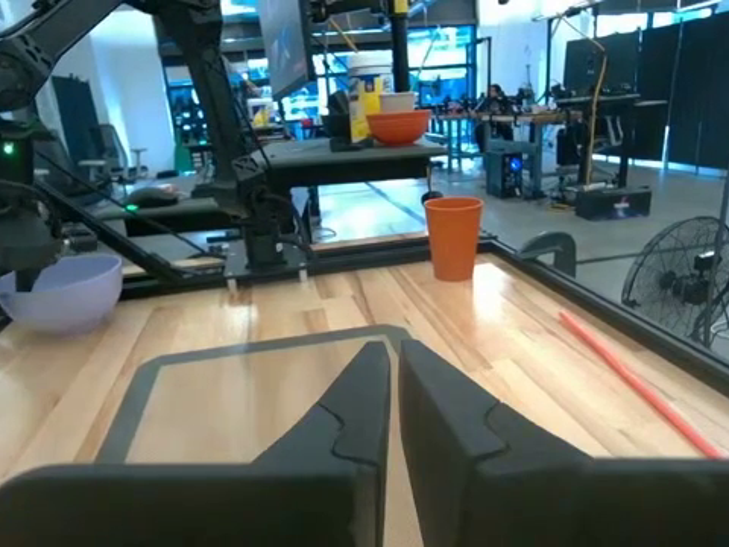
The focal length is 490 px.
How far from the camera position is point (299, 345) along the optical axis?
0.547m

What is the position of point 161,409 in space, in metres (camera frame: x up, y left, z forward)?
(-0.124, 0.186, 0.442)

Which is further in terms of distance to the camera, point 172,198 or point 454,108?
point 454,108

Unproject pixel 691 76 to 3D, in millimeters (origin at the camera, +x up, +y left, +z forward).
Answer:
(1967, -3270, 5006)

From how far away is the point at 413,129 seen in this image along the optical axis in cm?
113.7

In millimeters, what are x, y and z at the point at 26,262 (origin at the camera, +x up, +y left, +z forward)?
(12, 347, 490)

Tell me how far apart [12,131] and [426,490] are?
568 mm

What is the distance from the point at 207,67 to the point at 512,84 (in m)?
5.339

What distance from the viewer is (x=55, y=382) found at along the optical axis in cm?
49.9

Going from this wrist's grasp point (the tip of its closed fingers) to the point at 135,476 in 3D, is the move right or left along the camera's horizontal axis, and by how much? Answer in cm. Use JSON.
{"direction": "left", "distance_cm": 2.3}

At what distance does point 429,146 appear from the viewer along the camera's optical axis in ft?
3.710

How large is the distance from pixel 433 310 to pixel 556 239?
0.242 metres

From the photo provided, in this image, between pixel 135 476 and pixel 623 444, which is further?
pixel 623 444

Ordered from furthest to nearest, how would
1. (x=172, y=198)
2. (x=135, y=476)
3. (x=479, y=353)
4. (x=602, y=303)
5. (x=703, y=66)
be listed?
1. (x=703, y=66)
2. (x=172, y=198)
3. (x=602, y=303)
4. (x=479, y=353)
5. (x=135, y=476)

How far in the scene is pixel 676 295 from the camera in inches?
78.46

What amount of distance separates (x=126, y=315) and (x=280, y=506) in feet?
2.321

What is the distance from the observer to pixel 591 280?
10.075 ft

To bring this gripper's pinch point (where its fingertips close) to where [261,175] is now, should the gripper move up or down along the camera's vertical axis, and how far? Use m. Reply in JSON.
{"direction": "up", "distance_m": 0.161}

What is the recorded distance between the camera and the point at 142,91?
4877 millimetres

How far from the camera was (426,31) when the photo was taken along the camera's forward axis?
511.3cm

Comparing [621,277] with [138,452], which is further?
[621,277]

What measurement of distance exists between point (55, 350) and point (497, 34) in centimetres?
552.6

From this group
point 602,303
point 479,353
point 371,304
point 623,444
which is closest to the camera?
point 623,444

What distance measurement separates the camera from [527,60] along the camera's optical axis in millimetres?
5233

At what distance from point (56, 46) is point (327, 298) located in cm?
41.9

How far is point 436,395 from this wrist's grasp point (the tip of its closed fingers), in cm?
3.2

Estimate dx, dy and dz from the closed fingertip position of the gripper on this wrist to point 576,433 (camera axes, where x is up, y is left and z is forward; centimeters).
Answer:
(-10.3, -15.5, 27.0)
